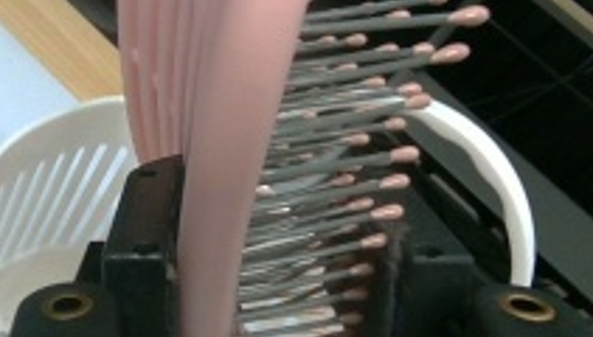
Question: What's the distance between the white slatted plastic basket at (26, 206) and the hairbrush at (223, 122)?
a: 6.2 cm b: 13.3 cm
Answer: b: 13.3 cm

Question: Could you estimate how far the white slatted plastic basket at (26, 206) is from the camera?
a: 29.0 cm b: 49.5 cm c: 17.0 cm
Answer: c: 17.0 cm

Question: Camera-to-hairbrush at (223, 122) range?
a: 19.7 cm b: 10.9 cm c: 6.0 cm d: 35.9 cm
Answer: c: 6.0 cm

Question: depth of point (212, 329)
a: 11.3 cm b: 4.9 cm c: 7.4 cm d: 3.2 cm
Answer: c: 7.4 cm

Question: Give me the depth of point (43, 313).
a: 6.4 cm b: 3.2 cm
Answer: a: 6.4 cm

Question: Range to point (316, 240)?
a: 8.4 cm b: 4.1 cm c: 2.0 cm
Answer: a: 8.4 cm

